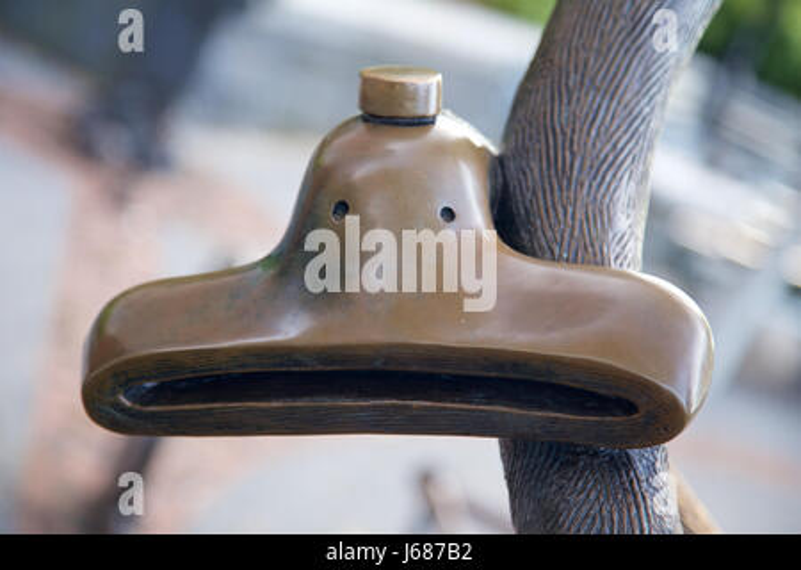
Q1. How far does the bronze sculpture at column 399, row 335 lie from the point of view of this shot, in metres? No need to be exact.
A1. About 0.55 metres.

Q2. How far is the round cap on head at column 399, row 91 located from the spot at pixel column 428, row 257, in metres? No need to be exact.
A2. The distance is about 0.07 metres.

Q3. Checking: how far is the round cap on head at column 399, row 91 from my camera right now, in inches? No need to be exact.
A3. The camera is 22 inches from the round cap on head at column 399, row 91.

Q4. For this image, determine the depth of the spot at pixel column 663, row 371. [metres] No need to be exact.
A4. 0.55 metres, roughly.

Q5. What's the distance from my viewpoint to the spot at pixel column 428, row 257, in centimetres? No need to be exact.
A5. Its depth is about 56 centimetres.

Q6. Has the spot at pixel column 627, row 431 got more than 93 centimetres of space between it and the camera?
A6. No.

